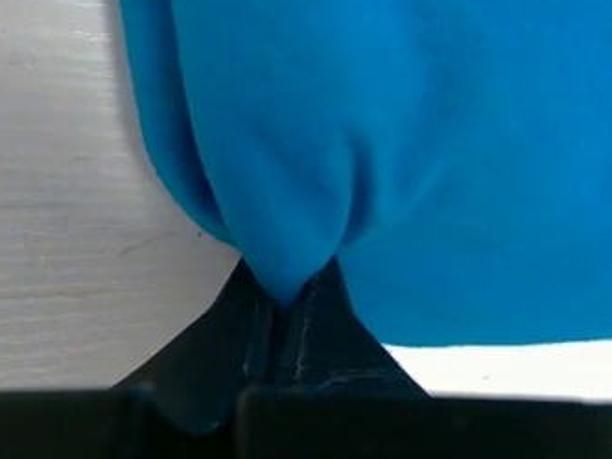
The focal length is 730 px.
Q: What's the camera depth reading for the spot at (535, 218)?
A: Around 6.2 inches.
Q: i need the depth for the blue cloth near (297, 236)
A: Around 5.2 inches.
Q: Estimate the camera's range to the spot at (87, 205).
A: Around 5.2 inches.
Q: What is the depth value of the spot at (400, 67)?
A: Around 5.2 inches.
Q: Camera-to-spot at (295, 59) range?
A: Around 4.9 inches.
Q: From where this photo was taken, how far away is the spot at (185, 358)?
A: Around 3.6 inches.
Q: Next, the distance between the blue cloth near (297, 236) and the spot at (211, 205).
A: Around 0.7 inches.
